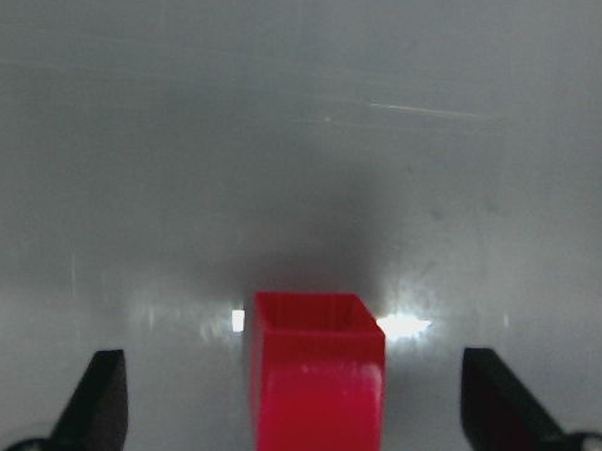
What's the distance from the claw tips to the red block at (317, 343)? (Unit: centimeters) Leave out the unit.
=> 2.2
